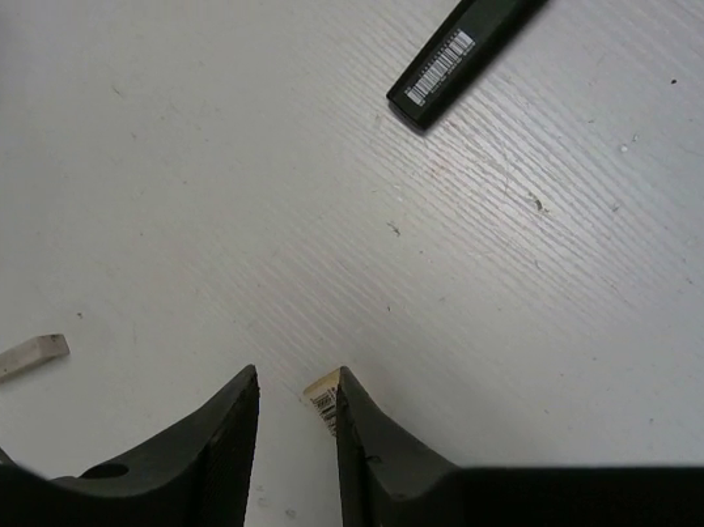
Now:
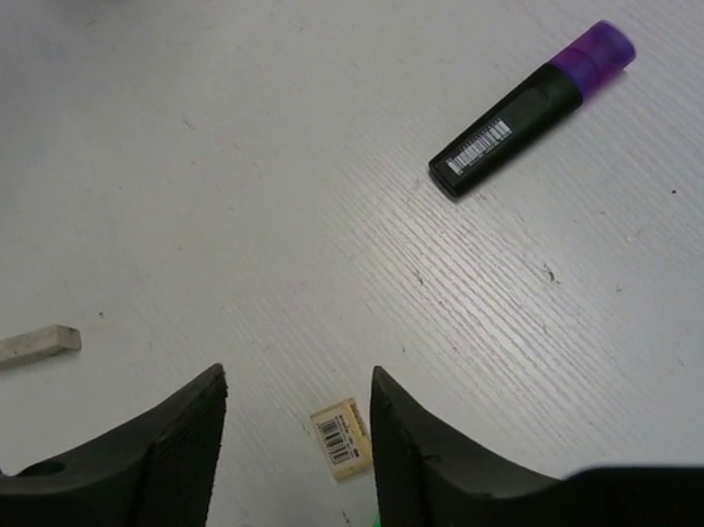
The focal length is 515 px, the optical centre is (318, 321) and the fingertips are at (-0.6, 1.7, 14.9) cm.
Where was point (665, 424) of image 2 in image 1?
[674, 349]
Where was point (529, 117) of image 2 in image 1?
[492, 22]
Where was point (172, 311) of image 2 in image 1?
[148, 302]
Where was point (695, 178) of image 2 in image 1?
[700, 60]
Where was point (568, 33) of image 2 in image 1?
out of view
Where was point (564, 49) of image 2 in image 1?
out of view
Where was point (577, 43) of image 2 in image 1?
out of view
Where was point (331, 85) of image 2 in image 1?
[263, 16]
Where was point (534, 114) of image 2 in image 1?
[498, 17]
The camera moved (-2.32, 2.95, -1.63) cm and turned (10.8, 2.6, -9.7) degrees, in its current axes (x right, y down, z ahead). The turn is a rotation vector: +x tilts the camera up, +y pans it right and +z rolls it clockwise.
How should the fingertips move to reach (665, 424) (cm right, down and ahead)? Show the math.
Same point in image 1: (674, 349)
Lens distortion: small
Corrected for the turn = (674, 349) rotated by (-10.8, -2.6, 9.7) degrees = (636, 505)
Parallax in y = 505 − 424 = 81 px
Pixels from centre = 505 − 321 = 184 px
Depth = (focal length × move down − pixels from centre × move ahead) / parallax = (515 × 2.95 − 184 × (-1.63)) / 81 = (1519.25 − (-299.92)) / 81 = 1819.17 / 81 = 22.5 cm
Right of the camera ≈ 15.4 cm
Down from the camera ≈ 4.6 cm
From the fingertips = (right, down, depth) − fingertips = (15.4, 4.6, 22.5) − (-0.6, 1.7, 14.9) = (16.0, 2.9, 7.6) cm
Between the fingers? no
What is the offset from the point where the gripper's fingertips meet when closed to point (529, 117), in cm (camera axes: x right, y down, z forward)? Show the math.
Same point in image 1: (492, 22)
Lens distortion: small
Corrected for the turn = (492, 22) rotated by (-10.8, -2.6, 9.7) degrees = (489, 171)
Parallax in y = 171 − 117 = 54 px
Pixels from centre = 171 − 321 = -150 px
Depth = (focal length × move down − pixels from centre × move ahead) / parallax = (515 × 2.95 − (-150) × (-1.63)) / 54 = (1519.25 − 244.5) / 54 = 1274.75 / 54 = 23.6 cm
Right of the camera = (x − centre x) × depth / focal length = (529 − 318) × 23.6 / 515 = 9.7 cm
Down from the camera = (y − centre y) × depth / focal length = (117 − 321) × 23.6 / 515 = -9.3 cm
From the fingertips = (right, down, depth) − fingertips = (9.7, -9.3, 23.6) − (-0.6, 1.7, 14.9) = (10.3, -11.0, 8.7) cm
Between the fingers? no
